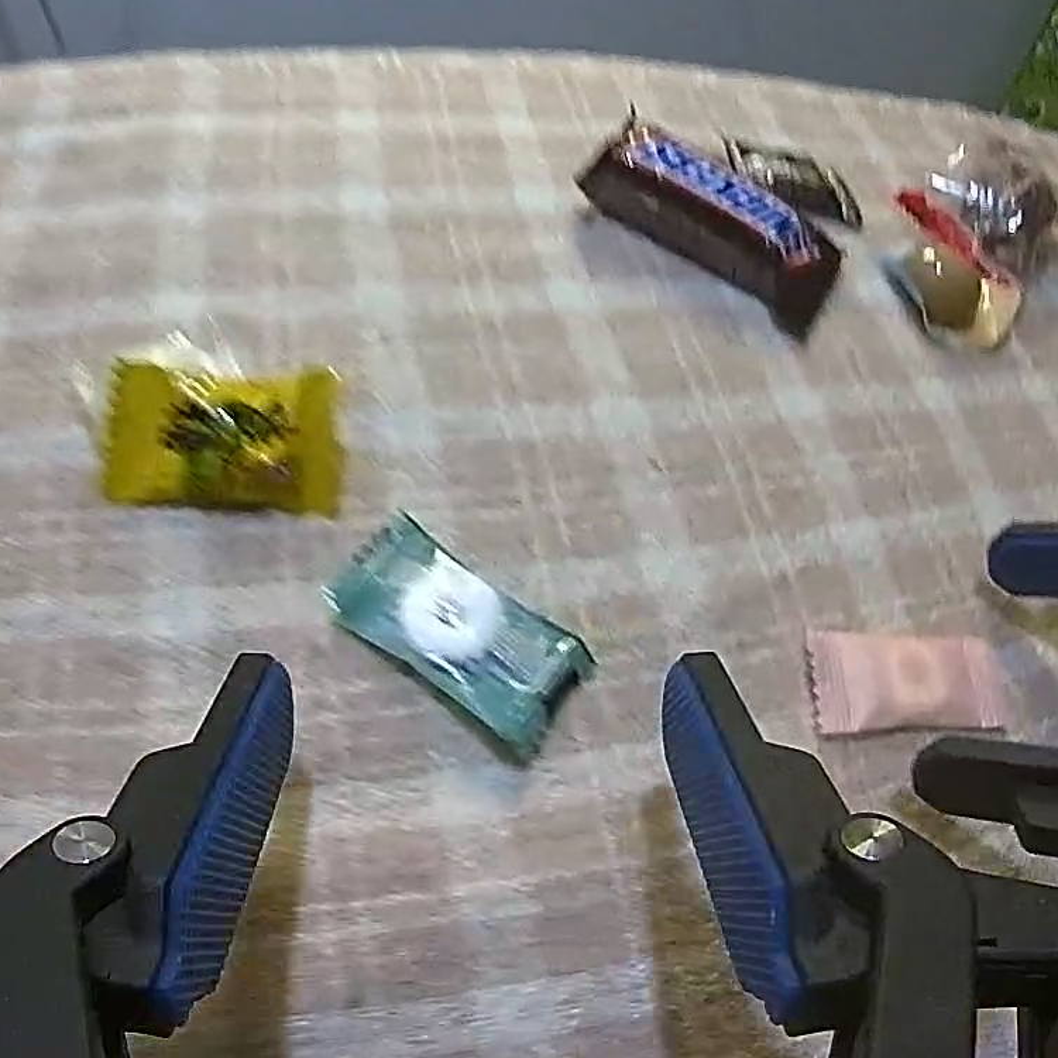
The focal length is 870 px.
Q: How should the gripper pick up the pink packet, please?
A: Gently, by its long sides
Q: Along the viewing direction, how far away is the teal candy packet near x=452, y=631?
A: 152 mm.
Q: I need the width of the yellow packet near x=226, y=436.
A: 27 mm.
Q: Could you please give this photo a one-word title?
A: Sweets
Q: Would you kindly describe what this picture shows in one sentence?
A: Several wrapped sweets and a chocolate bar lie on a checked tablecloth, with the black and blue fingers of a gripper reaching in from the bottom.
